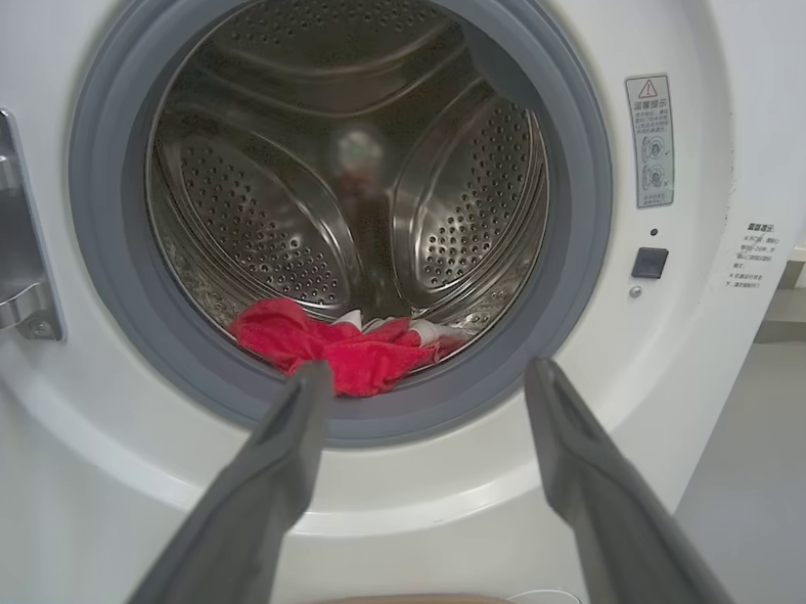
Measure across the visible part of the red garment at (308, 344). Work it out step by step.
Physical size ≈ 17.0 cm
Opposite edges: (231, 332), (424, 364)
Size in pixels = √((424 - 231)² + (364 - 332)²) = 196 px
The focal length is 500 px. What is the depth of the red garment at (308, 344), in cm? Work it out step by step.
Depth = focal length · physical size / size in pixels = 500 · 17.0 / 196 = 43.4 cm
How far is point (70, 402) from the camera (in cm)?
34.1
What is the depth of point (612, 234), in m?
0.337
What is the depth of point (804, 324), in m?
1.359
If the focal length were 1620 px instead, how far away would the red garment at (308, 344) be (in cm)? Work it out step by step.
Depth = focal length · physical size / size in pixels = 1620 · 17.0 / 196 = 140.5 cm
